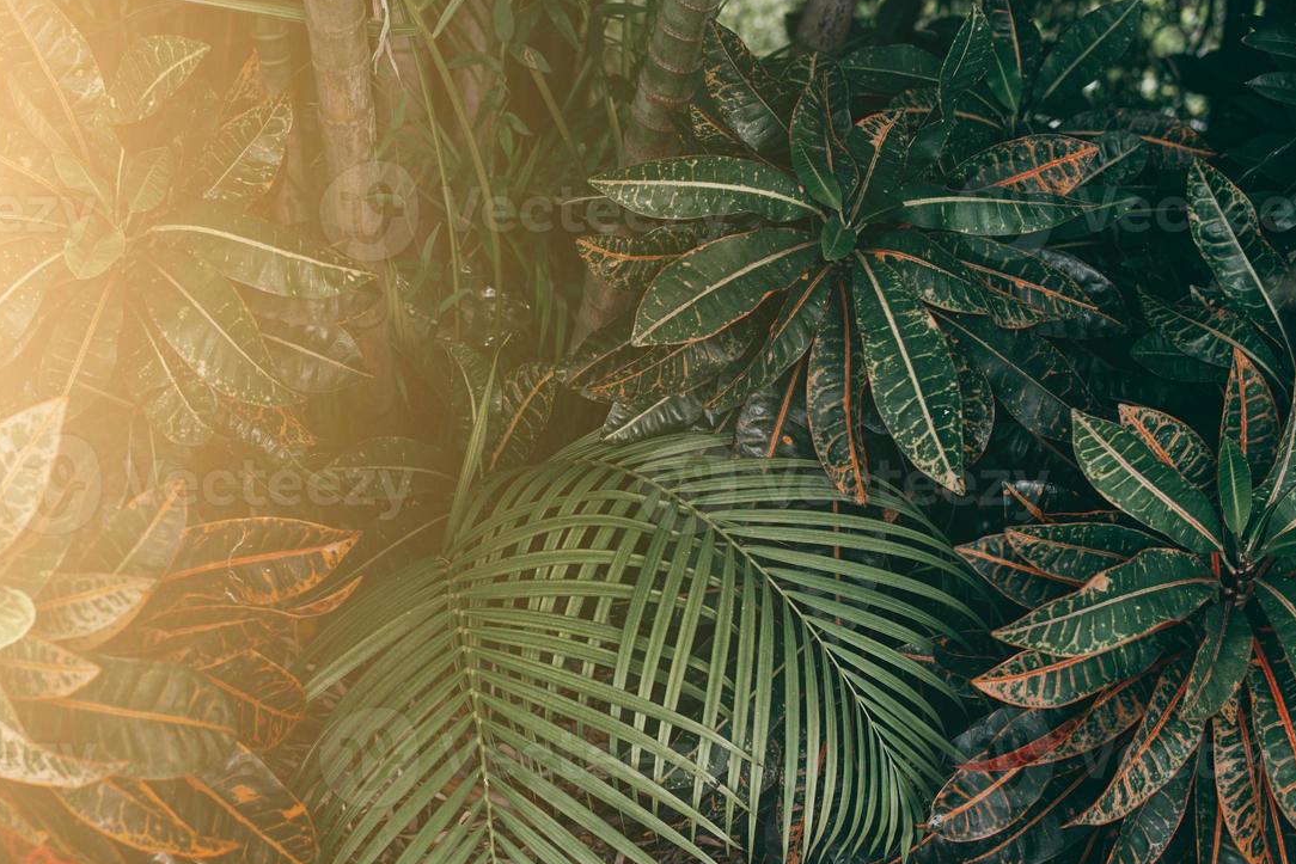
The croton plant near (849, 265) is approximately 0.57 metres in width.
